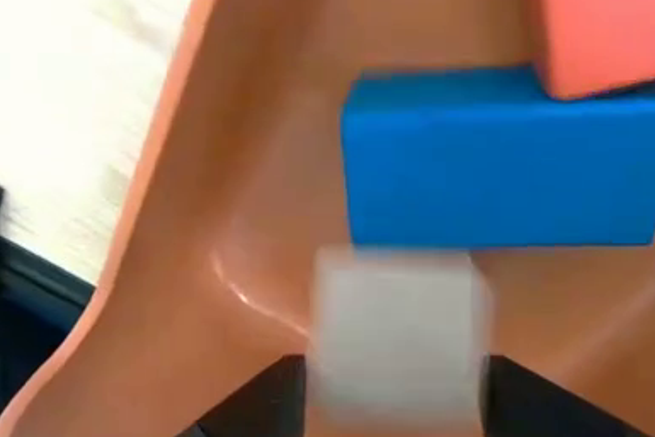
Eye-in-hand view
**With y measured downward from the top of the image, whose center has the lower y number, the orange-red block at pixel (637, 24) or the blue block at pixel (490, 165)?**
the orange-red block

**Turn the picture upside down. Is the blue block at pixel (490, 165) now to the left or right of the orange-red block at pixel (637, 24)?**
right

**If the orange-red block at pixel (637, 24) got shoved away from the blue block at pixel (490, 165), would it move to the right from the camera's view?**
yes

